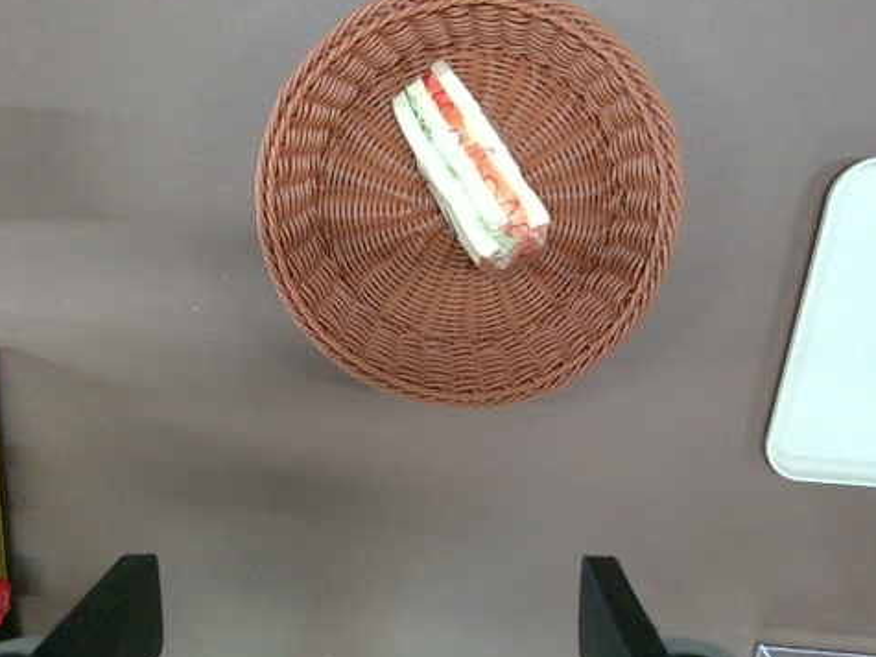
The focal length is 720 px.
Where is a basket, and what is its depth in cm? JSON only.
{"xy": [349, 274], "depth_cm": 55.0}
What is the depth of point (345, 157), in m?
0.526
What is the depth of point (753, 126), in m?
0.524
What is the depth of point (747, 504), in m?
0.618
